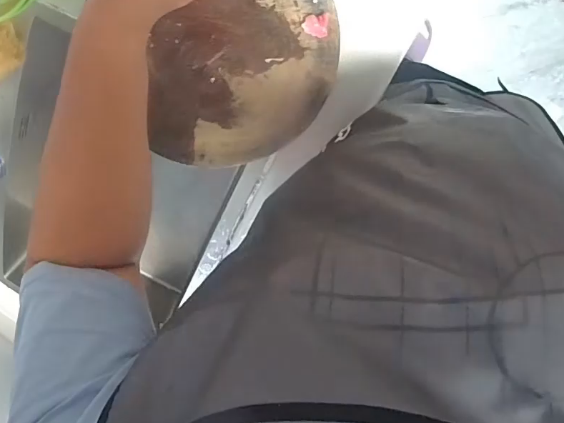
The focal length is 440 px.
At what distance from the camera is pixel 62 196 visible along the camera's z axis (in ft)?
0.915

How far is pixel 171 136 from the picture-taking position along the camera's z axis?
0.495 meters

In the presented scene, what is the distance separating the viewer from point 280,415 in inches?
5.73

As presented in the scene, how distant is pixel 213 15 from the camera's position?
0.420 m

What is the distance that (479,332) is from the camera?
18.1 centimetres

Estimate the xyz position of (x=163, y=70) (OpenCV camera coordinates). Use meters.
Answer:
(-0.132, -0.152, 0.456)

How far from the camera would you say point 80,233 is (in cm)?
29.4

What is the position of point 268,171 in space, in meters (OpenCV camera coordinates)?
(-0.017, -0.050, 0.557)

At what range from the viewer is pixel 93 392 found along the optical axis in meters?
0.221

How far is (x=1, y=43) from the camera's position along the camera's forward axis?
0.455 meters

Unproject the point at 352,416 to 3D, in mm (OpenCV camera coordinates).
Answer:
(24, 73, 142)

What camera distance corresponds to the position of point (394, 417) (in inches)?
5.60
